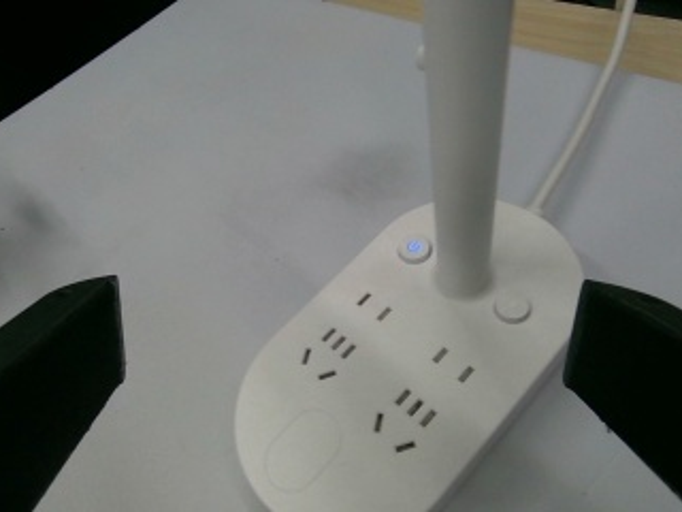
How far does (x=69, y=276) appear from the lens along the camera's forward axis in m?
0.317

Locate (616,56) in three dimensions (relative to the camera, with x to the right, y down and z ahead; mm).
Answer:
(170, -124, 304)

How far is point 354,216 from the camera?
0.293 m

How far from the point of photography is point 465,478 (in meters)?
0.187

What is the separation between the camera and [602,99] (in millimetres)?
292

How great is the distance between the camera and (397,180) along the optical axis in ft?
0.994

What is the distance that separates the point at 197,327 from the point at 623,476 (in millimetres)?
214

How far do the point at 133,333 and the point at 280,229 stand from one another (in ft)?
0.371

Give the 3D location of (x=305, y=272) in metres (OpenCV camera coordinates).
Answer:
(-0.021, 0.009, 0.275)

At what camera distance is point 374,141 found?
32.9 centimetres

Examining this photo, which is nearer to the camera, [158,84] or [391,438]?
[391,438]

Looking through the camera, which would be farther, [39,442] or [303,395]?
[303,395]

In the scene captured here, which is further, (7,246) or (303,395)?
(7,246)

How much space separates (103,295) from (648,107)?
0.327 metres

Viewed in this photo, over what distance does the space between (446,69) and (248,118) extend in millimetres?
282

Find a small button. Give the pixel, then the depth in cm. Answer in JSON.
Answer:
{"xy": [414, 250], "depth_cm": 23.1}

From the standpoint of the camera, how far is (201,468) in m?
0.221

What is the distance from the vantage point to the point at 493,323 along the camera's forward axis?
0.670 ft
